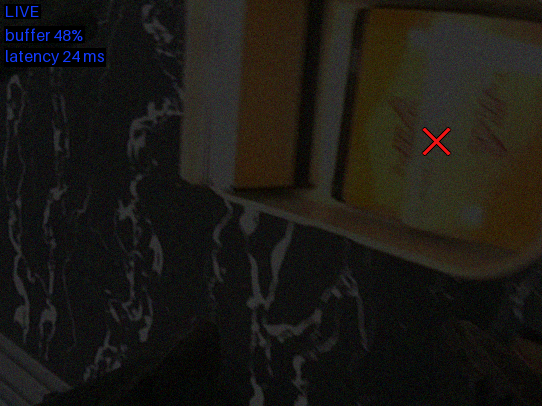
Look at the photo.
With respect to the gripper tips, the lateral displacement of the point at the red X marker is 4.1 centimetres right.
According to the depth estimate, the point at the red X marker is 24.5 centimetres from the camera.
